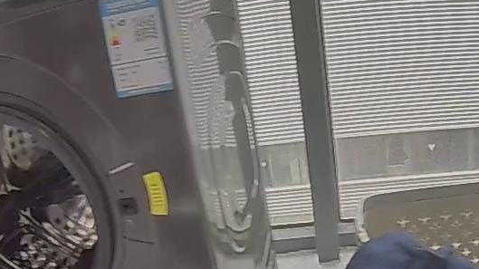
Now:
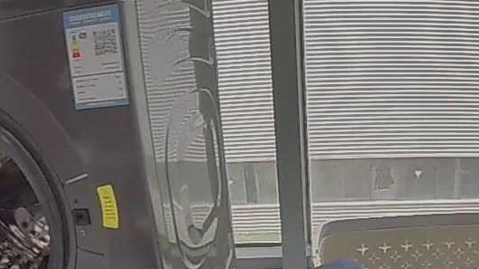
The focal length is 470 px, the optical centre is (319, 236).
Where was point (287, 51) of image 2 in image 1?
[308, 29]
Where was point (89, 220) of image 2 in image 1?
[135, 209]
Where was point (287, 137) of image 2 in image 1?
[314, 116]
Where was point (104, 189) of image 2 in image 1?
[151, 177]
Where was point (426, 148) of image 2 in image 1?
[451, 119]
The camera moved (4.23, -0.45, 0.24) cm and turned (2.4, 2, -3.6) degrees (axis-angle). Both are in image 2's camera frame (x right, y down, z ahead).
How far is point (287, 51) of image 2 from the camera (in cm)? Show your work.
In image 1: (308, 29)
Lens distortion: too large to triangulate
Estimated depth ≈ 105.9 cm
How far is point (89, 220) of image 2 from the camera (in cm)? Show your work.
In image 1: (135, 209)
Lens distortion: too large to triangulate
Estimated depth ≈ 55.4 cm
